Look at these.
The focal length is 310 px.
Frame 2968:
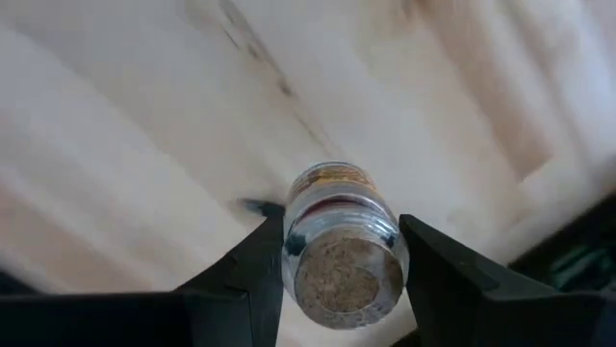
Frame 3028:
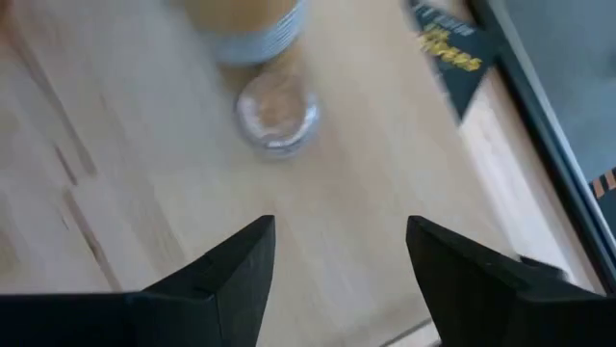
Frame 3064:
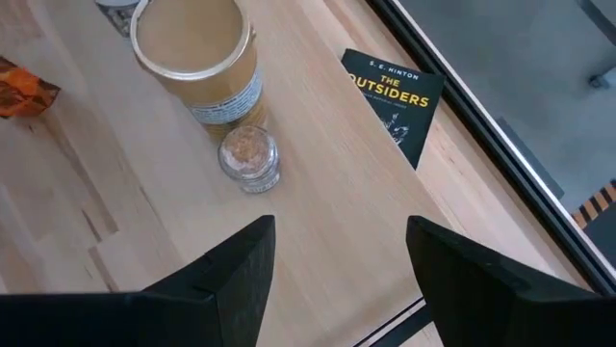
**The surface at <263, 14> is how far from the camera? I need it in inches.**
about 11.0 inches

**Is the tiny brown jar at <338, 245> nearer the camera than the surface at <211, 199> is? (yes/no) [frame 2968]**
yes

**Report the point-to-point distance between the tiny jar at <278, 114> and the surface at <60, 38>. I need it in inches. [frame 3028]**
about 11.3 inches

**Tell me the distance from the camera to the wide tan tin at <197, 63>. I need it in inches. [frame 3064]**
about 6.0 inches

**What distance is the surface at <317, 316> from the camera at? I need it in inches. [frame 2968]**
about 3.1 inches

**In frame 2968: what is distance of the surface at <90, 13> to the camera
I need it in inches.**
about 6.3 inches

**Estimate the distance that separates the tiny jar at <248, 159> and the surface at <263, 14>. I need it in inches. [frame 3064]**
about 6.3 inches

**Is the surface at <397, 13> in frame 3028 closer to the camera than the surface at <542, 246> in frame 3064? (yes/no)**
yes

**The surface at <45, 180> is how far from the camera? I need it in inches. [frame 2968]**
about 7.4 inches

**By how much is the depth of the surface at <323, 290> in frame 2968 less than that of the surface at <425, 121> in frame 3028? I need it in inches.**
5.0 inches

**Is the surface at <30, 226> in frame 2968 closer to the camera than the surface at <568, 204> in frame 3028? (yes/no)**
yes

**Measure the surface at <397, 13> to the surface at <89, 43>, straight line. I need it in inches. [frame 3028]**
about 12.3 inches

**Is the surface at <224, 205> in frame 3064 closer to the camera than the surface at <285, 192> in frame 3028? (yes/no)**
no

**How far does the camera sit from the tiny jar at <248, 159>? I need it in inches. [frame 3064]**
about 7.7 inches

